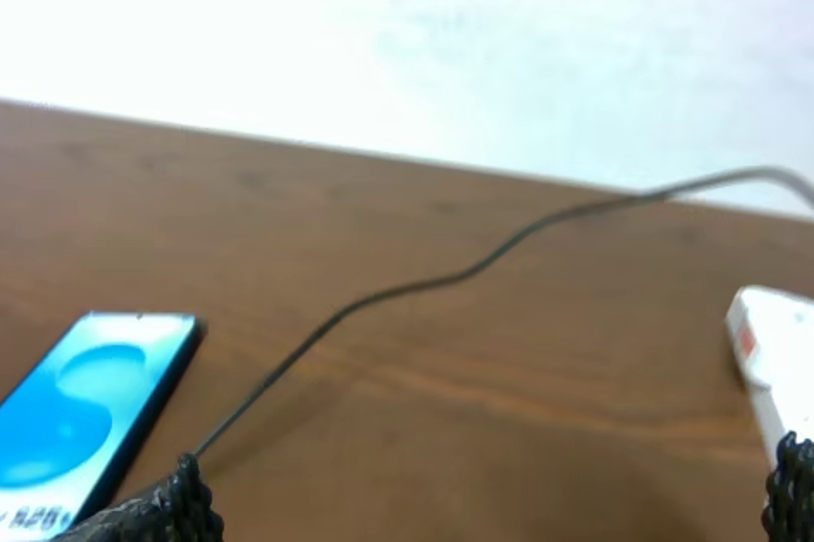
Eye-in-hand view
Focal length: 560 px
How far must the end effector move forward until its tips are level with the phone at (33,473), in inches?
Around 4.9 in.
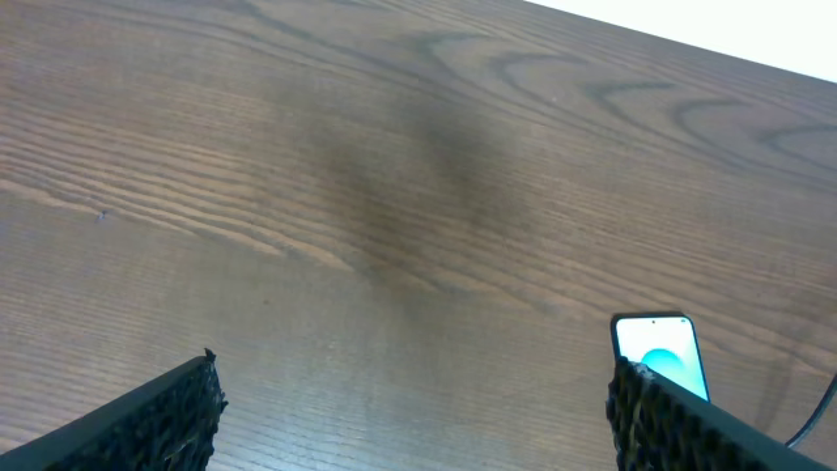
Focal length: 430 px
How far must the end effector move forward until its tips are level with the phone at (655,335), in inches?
Around 8.8 in.
